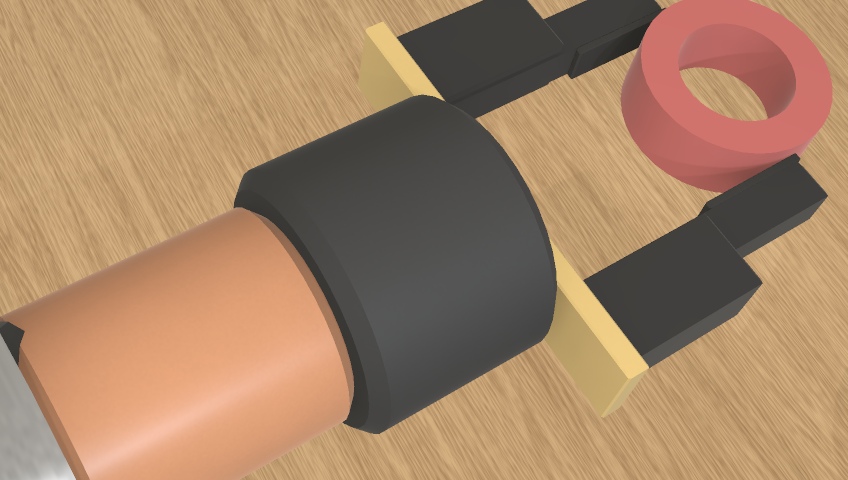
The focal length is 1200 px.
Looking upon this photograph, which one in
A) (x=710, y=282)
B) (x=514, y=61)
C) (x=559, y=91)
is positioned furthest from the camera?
(x=559, y=91)

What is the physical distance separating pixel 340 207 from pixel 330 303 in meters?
0.020

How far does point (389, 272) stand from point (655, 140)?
0.101 meters

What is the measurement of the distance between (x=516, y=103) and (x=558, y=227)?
0.189m

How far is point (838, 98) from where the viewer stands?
5.143 ft

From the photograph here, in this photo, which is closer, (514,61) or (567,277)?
(567,277)

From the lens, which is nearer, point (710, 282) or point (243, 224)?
point (243, 224)

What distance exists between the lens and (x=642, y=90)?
31.0cm

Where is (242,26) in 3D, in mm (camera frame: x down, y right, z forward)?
(-288, -245, 1612)

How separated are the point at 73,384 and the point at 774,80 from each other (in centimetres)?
20.3

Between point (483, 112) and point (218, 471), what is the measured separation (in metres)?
0.121

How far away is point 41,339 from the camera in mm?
232

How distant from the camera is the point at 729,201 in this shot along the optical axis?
29.7cm

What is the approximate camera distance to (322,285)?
248 millimetres

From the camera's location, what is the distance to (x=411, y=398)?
25.8 cm

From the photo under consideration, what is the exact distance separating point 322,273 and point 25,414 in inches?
2.54

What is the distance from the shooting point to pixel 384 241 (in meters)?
0.246

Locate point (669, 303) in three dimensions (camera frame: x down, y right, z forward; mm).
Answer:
(15, 57, 276)

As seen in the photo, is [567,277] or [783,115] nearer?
[567,277]

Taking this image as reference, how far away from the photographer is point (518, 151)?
1524 millimetres

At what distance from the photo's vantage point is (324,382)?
248mm

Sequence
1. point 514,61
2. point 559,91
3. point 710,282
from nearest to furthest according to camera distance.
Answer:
point 710,282 < point 514,61 < point 559,91

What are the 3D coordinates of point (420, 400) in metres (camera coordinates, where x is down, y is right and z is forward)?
(0.035, -0.001, 0.262)
